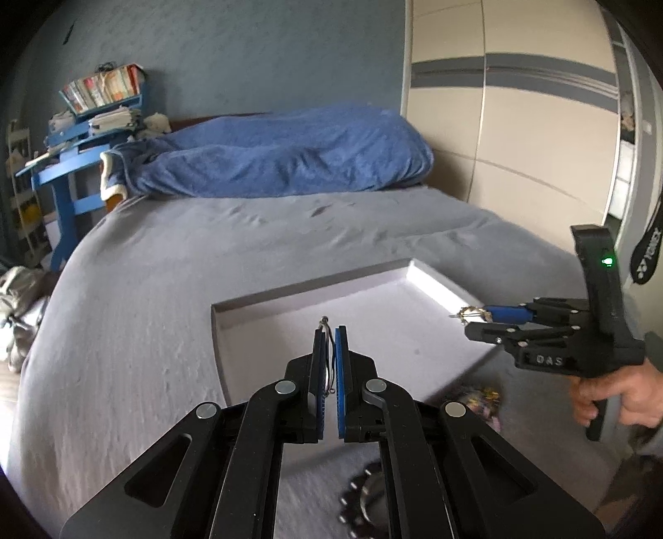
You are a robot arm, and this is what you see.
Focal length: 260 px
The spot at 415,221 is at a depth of 659 millimetres.
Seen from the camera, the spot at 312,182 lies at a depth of 922 millimetres.
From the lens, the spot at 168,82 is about 1013 millimetres away.
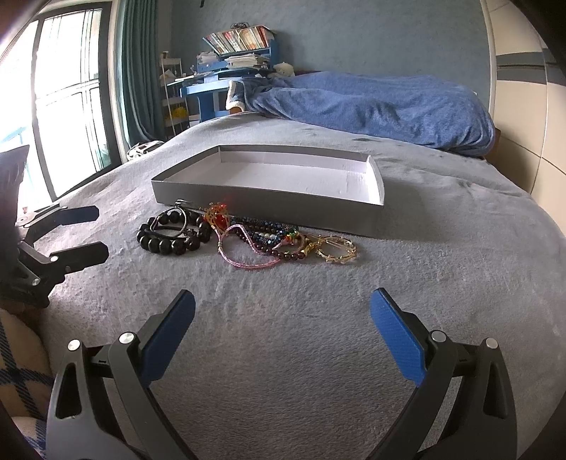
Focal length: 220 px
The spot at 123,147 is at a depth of 1575 millimetres.
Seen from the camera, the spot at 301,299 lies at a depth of 148 millimetres.
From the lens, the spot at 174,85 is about 1343 millimetres away.
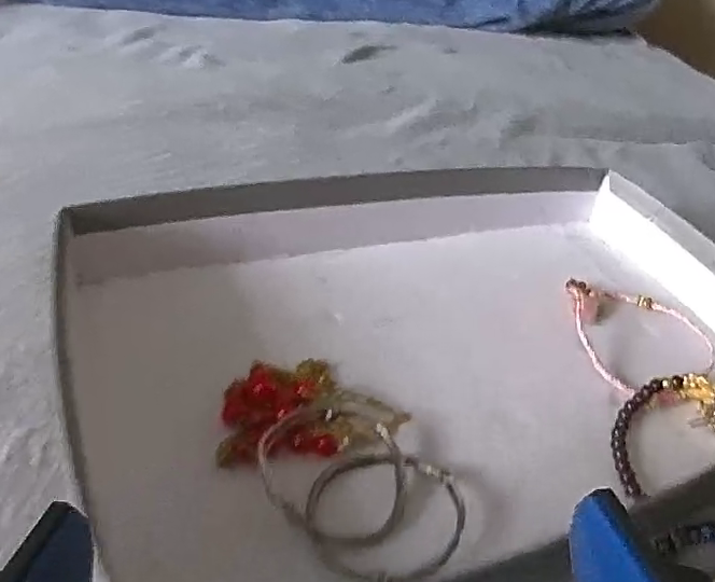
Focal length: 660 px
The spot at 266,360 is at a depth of 241 millimetres.
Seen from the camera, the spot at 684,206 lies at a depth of 443 millimetres.
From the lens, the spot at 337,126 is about 465 millimetres away.
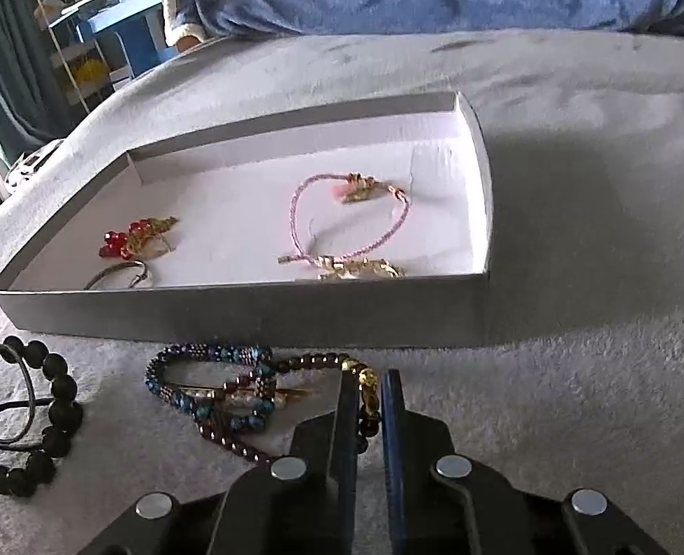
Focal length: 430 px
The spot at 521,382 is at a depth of 138 millimetres.
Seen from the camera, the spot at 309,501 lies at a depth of 72 millimetres.
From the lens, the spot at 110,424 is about 161 millimetres away.
